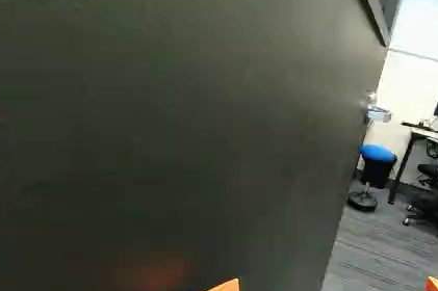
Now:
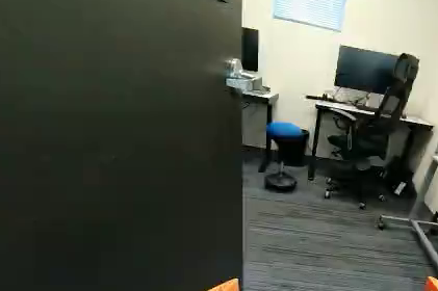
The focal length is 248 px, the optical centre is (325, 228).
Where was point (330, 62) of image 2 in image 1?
[432, 92]
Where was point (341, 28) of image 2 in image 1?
out of view
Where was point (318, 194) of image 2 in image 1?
[398, 220]
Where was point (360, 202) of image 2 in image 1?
out of view
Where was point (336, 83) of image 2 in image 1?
[436, 113]
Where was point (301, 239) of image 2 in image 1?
[376, 261]
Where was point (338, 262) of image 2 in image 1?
out of view
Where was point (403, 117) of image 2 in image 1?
out of view
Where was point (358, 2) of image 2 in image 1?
out of view
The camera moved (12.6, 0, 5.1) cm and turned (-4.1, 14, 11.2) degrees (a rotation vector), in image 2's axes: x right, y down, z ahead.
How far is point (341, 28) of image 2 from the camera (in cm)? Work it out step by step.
Same point in image 1: out of view, so can't triangulate
Depth ≈ 245.6 cm
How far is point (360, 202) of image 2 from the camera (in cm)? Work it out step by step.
Same point in image 1: out of view, so can't triangulate
Depth ≈ 239.7 cm
